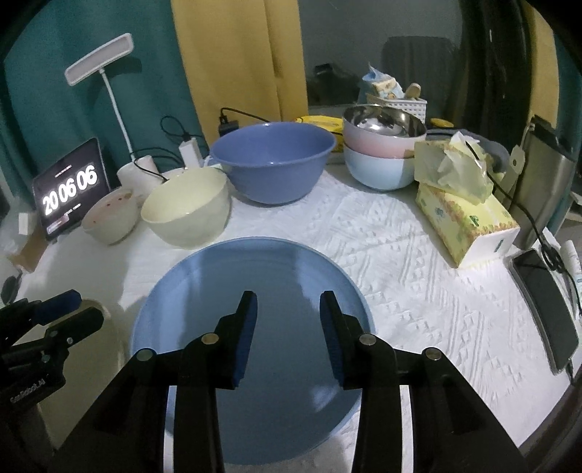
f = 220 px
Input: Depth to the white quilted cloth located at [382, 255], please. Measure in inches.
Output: Approximately 8.8 in
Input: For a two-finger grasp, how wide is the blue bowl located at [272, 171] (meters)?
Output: Approximately 0.125 m
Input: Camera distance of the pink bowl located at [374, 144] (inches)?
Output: Approximately 9.2 in
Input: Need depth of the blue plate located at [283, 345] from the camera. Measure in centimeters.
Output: Approximately 16.4 cm
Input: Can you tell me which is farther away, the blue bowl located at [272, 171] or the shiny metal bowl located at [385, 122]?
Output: The shiny metal bowl
